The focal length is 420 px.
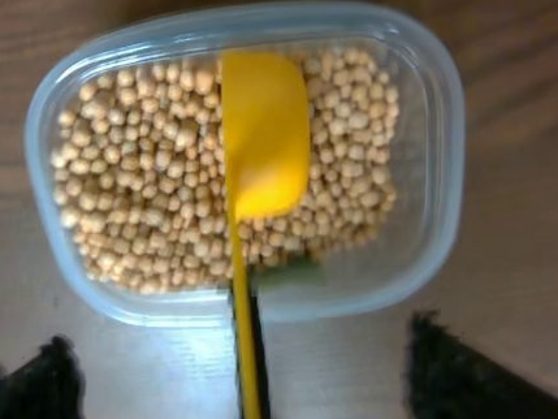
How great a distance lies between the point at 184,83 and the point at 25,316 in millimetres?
199

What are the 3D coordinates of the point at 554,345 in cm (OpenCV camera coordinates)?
(17.2, 8.6, 28.5)

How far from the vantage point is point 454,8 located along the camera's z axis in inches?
8.37

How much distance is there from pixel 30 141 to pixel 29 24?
0.09 metres

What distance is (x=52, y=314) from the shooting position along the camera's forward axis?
0.26 meters

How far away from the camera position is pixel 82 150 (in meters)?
0.16

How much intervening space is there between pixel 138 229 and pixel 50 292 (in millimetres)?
126

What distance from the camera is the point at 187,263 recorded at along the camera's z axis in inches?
7.09

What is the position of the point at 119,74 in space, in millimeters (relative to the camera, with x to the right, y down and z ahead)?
(-60, -51, 153)

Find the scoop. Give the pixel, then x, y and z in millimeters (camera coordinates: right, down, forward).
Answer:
[265, 128], at (-5, -30, 158)

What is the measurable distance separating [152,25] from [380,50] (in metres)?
0.08

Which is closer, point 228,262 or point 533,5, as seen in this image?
point 228,262

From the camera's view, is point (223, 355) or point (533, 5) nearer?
point (533, 5)

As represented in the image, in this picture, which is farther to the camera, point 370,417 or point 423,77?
point 370,417

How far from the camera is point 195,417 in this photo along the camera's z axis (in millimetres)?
291

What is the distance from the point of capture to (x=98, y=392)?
0.28 m

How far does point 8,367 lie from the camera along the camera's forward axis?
26.9cm

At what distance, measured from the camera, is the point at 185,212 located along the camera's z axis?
0.17m
